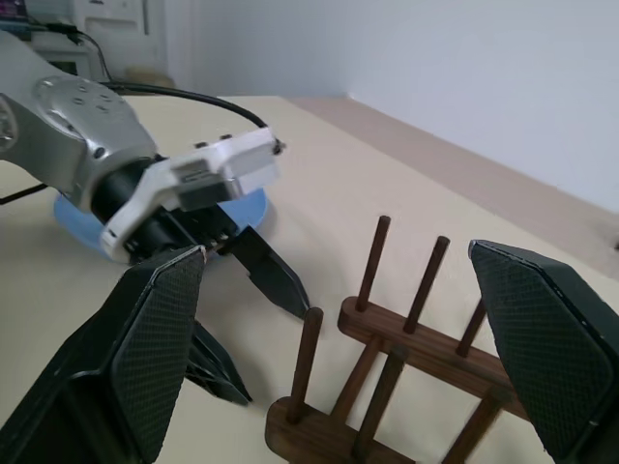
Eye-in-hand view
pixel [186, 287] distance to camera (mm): 89
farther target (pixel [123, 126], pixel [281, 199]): pixel [281, 199]
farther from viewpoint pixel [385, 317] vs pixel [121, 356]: pixel [385, 317]
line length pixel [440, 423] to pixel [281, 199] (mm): 279
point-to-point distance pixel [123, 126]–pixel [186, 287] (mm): 173
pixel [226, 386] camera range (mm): 200
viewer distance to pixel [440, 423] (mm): 221
